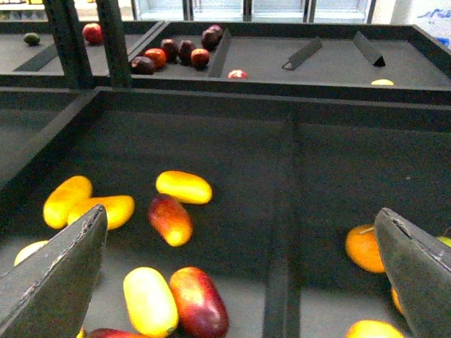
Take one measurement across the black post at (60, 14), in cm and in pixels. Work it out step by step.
Actual size ≈ 7.4 cm
Opposite edges: (48, 18), (75, 10)
Size in the image = √((75 − 48)² + (18 − 10)²) = 28 px
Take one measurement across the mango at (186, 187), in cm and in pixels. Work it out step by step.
Actual size ≈ 11.6 cm
Opposite edges: (156, 180), (211, 194)
Size in the image = √((211 − 156)² + (194 − 180)²) = 57 px
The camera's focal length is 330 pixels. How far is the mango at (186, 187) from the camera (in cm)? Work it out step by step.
Distance = focal length × actual size / size in the image = 330 × 11.6 / 57 = 67.2 cm
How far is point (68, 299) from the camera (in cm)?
7.8
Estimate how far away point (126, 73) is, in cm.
100.1
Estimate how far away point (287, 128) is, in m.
0.879
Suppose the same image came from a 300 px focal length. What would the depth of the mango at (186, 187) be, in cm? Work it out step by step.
Distance = focal length × actual size / size in the image = 300 × 11.6 / 57 = 61.1 cm
